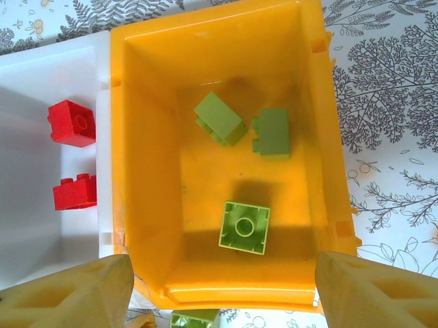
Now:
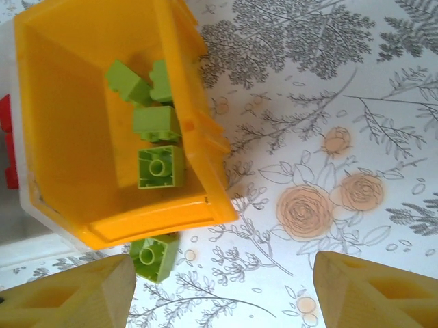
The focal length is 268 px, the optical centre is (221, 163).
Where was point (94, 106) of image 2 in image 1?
[172, 137]
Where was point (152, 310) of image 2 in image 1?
out of view
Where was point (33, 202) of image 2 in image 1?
hidden
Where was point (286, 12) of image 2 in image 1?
[413, 75]
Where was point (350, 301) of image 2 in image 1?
on the gripper
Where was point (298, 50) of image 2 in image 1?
[421, 123]
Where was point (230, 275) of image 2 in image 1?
out of view
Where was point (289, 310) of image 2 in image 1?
out of view
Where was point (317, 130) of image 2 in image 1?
[429, 218]
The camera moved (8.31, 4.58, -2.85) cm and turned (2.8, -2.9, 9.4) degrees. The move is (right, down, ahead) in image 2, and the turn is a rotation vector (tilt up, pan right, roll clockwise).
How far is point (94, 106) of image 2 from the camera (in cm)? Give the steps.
In image 1: (172, 137)
Lens distortion: small
With the camera's turn undone = (172, 137) rotated by (-2.8, 2.9, -9.4) degrees = (183, 157)
Disparity in x = 183 − 94 = 89 px
Pixels from centre = 183 − 221 = -38 px
Depth = (focal length × move right − pixels from centre × move ahead) / disparity = (268 × 8.31 − (-38) × (-2.85)) / 89 = (2227.08 − 108.3) / 89 = 2118.78 / 89 = 23.8 cm
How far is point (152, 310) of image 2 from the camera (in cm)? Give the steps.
In image 1: out of view, so can't triangulate
Depth ≈ 22.3 cm
